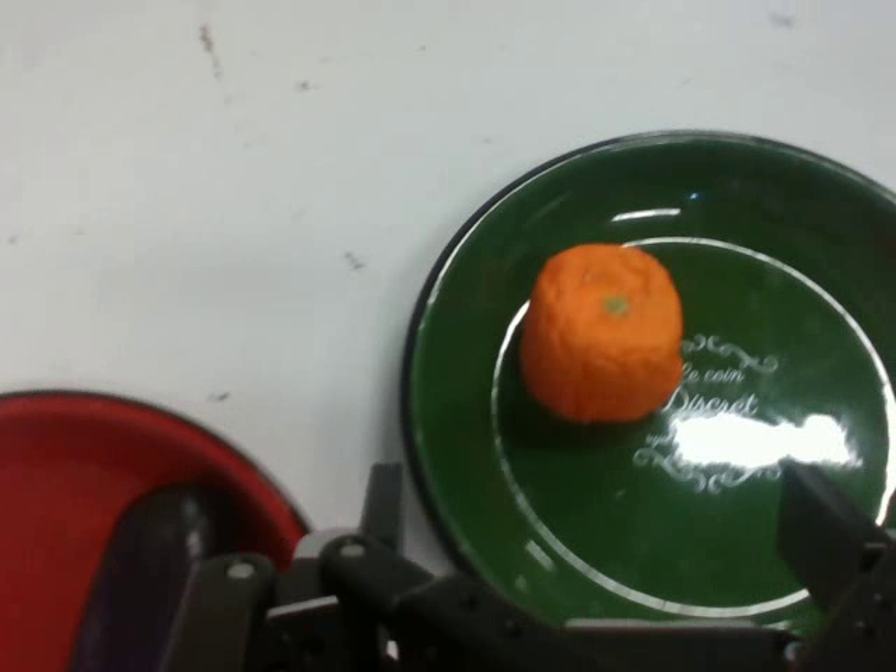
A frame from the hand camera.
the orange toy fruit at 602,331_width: 57 mm
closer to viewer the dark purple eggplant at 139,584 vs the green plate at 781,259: the dark purple eggplant
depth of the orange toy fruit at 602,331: 294 mm
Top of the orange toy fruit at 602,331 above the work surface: 46 mm
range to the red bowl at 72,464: 314 mm
